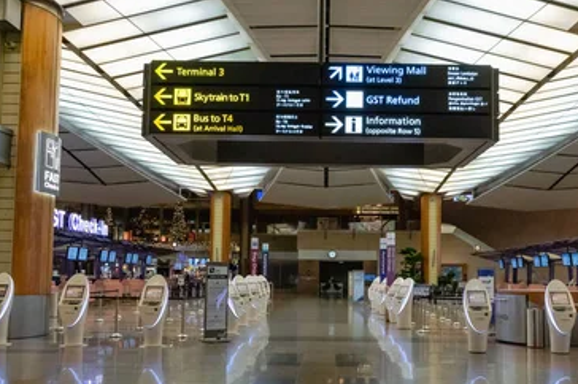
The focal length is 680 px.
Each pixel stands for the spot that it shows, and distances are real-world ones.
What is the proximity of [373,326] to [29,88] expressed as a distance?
9.47m

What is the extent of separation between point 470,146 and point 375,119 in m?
1.77

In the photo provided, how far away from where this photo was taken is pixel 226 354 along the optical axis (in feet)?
33.7

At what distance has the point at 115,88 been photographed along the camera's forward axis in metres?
18.5

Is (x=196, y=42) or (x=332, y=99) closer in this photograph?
(x=332, y=99)

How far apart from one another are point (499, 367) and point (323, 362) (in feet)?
7.85

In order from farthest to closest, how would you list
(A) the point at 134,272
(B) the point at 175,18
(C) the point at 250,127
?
(A) the point at 134,272, (B) the point at 175,18, (C) the point at 250,127

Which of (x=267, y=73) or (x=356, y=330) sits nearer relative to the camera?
(x=267, y=73)

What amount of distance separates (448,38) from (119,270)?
105 ft

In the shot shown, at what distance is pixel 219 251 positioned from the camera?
3679 centimetres

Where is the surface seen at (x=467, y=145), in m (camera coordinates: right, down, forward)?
(2.88, -0.75, 10.97)

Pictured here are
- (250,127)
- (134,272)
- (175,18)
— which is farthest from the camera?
(134,272)

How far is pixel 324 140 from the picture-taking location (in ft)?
35.4

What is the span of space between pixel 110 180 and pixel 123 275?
13.7m

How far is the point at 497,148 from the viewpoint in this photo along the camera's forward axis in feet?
82.9

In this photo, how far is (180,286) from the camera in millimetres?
33440

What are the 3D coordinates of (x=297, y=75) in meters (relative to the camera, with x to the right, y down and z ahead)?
(0.14, -1.82, 10.76)

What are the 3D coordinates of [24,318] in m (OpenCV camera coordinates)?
(-4.66, 2.23, 12.17)

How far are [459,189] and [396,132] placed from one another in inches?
1087

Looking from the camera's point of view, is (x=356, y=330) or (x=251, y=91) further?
(x=356, y=330)

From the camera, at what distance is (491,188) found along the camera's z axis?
111 ft

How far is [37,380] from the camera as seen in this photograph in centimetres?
761

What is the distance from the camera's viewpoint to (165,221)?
6426cm
